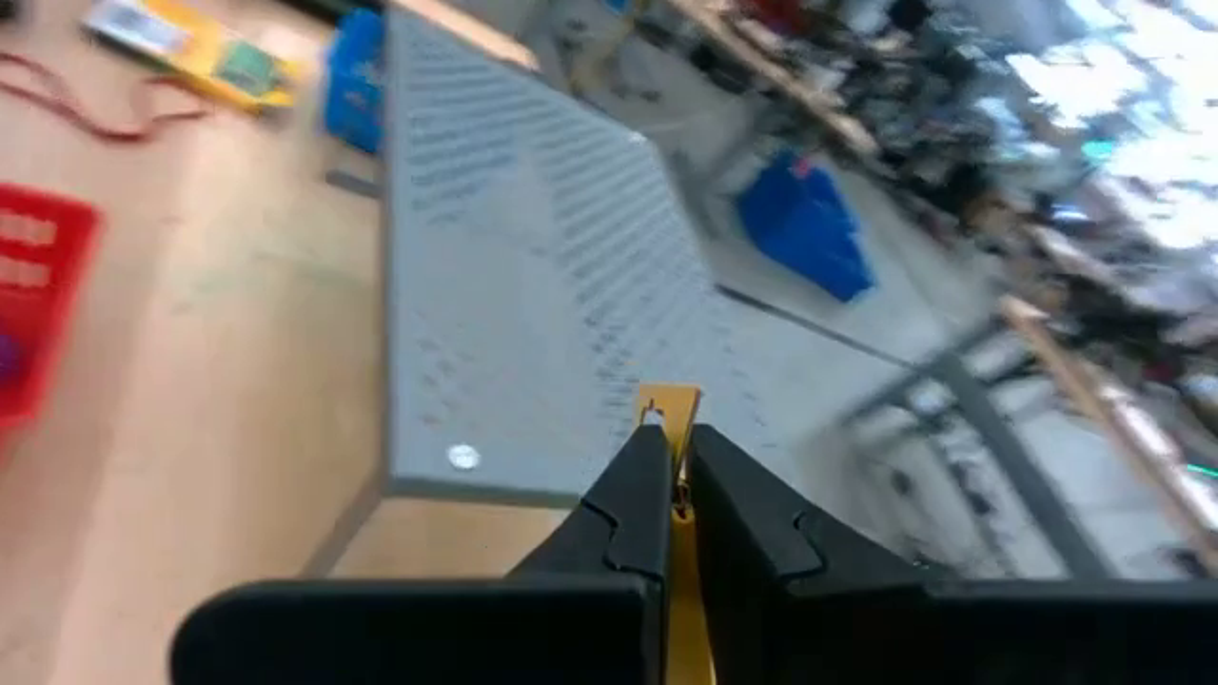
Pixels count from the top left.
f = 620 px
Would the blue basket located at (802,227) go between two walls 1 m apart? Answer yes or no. Yes.
